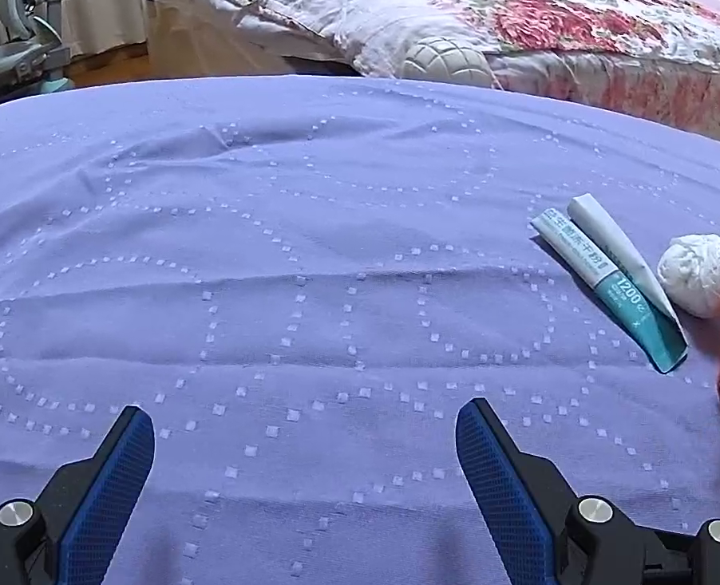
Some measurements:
Operator: Pixel x=387, y=224 is how far from the camera?
Robot: I'd say 22.6 centimeters.
Operator: Depth to pixel x=161, y=166, please.
Robot: 25.8 centimeters, roughly.
Operator: In this image, which is closer: pixel x=506, y=153 or pixel x=329, y=402?
Robot: Pixel x=329, y=402 is in front.
Operator: What is the depth value of pixel x=603, y=218?
Robot: About 22.0 centimeters from the camera.
Operator: Tell me by how much pixel x=388, y=32 is farther from the camera than pixel x=616, y=377.
Robot: by 29.6 centimeters
Operator: Work out how far pixel x=506, y=153 is from pixel x=603, y=218.
Robot: Roughly 8.6 centimeters in a straight line.
Operator: Can you measure pixel x=329, y=402 to pixel x=387, y=224?
Robot: It's about 9.8 centimeters.
